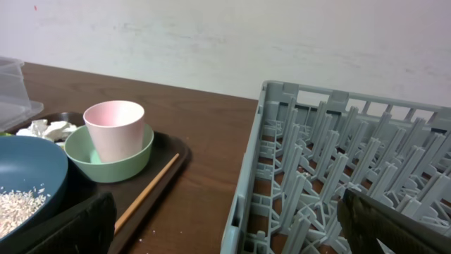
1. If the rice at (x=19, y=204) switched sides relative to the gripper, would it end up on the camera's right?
yes
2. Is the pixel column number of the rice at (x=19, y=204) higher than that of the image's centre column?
no
